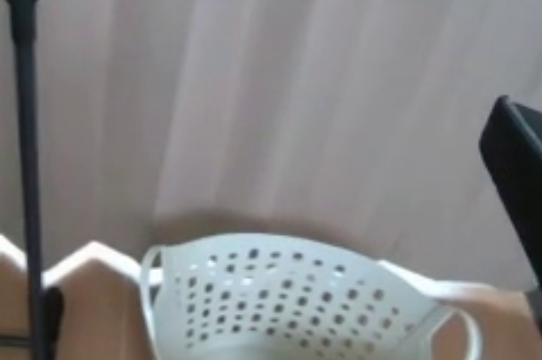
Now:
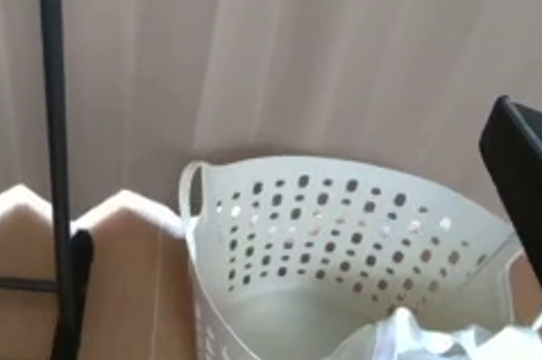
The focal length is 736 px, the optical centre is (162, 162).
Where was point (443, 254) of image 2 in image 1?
[377, 320]
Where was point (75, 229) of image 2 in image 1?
[47, 285]
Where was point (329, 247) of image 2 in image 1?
[278, 309]
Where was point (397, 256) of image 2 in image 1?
[338, 319]
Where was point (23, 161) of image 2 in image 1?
[1, 216]
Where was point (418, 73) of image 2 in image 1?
[357, 153]
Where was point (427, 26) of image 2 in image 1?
[364, 115]
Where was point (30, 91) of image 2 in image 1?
[6, 163]
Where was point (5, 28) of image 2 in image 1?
out of view
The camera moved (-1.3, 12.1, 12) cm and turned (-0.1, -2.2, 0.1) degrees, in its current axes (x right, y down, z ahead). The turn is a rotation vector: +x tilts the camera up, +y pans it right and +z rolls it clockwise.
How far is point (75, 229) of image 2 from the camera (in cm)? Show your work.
In image 1: (47, 285)
Lens distortion: small
With the camera's turn undone = (47, 285) rotated by (0.1, 2.2, -0.1) degrees = (76, 283)
Disparity in y = 283 − 229 = 54 px
Pixels from centre = 283 − 162 = 121 px
Depth = (focal length × move down − pixels from centre × move ahead) / disparity = (736 × 12.1 − 121 × 12) / 54 = (8905.6 − 1452) / 54 = 7453.6 / 54 = 138.0 cm
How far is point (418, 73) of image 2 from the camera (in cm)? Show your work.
In image 1: (357, 153)
Lens distortion: small
With the camera's turn undone = (357, 153) rotated by (0.1, 2.2, -0.1) degrees = (388, 151)
Disparity in y = 151 − 73 = 78 px
Pixels from centre = 151 − 162 = -11 px
Depth = (focal length × move down − pixels from centre × move ahead) / disparity = (736 × 12.1 − (-11) × 12) / 78 = (8905.6 − (-132)) / 78 = 9037.6 / 78 = 115.9 cm
